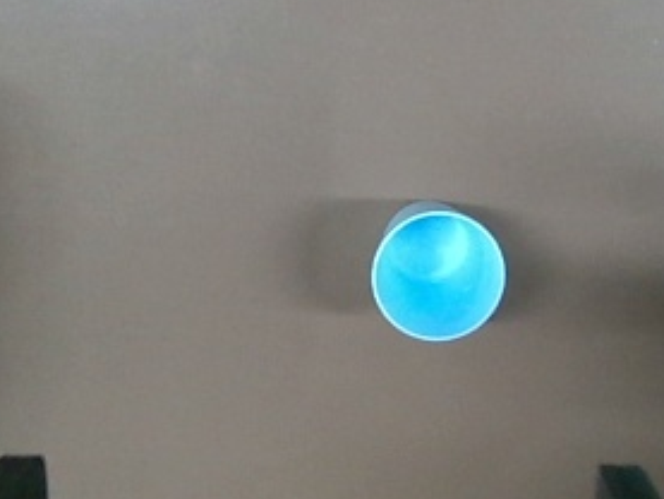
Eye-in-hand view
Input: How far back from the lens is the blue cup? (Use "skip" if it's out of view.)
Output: 607 millimetres
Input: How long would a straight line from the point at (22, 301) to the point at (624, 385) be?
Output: 412 millimetres
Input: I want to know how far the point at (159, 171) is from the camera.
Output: 612 millimetres
